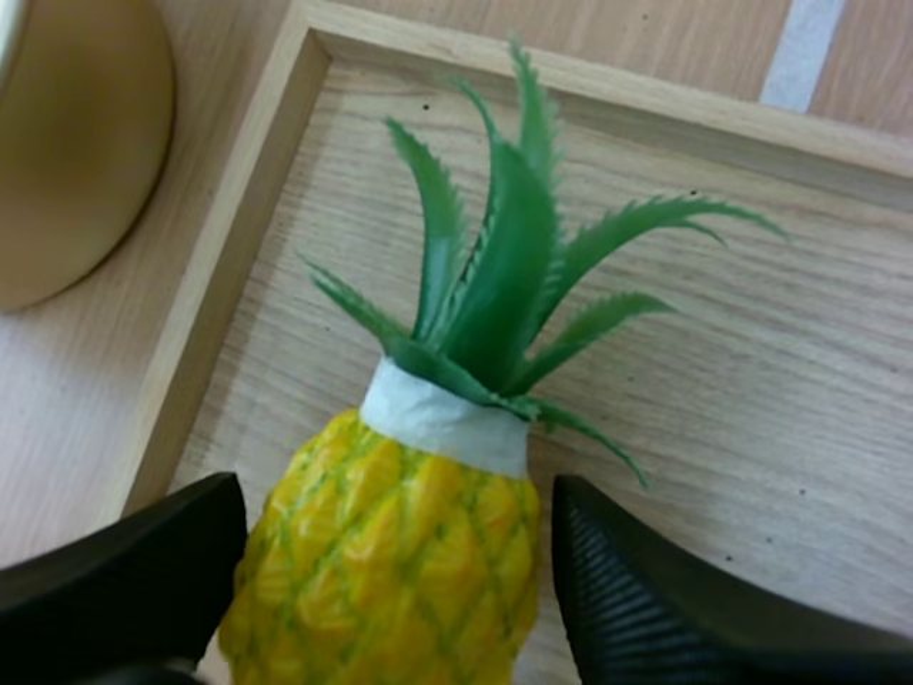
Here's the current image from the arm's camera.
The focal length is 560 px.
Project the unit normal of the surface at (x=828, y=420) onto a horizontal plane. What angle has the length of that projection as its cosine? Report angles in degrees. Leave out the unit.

89

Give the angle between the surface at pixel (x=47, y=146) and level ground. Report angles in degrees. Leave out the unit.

75

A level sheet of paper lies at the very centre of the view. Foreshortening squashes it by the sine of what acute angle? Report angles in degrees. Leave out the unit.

76

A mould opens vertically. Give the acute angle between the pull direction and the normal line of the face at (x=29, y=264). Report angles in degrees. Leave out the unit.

81

